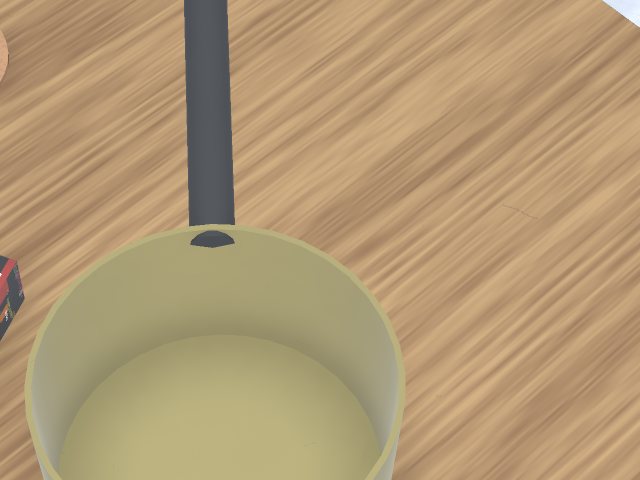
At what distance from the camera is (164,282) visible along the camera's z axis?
2.863 ft

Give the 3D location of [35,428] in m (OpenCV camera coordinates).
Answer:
(-0.125, 0.083, 0.784)

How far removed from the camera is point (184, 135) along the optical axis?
0.998 meters

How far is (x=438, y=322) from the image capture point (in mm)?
932

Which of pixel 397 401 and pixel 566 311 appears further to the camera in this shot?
pixel 566 311

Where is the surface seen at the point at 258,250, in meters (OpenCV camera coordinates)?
(-0.029, 0.005, 0.857)

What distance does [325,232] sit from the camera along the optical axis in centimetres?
96.2

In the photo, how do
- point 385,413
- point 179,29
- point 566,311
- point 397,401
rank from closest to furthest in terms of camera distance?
point 397,401
point 385,413
point 566,311
point 179,29

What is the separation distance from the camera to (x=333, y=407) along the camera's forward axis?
89.7 centimetres

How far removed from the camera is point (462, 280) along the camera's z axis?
94.7 cm

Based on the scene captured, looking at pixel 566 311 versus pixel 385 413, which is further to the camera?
pixel 566 311

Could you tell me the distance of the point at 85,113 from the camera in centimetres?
100.5

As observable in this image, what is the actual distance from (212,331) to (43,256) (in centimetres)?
10.4

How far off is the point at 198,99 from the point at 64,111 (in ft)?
0.505

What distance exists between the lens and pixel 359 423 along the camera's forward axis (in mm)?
892

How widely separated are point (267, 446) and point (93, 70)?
10.37 inches

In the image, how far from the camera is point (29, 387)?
79.6 centimetres

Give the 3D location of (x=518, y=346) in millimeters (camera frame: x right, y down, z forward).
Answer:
(102, 55, 925)

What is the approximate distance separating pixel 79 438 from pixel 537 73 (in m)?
0.343

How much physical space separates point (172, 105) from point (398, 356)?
0.872ft

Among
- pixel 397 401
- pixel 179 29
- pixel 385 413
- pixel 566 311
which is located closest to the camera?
pixel 397 401

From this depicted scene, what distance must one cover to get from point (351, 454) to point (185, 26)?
229mm
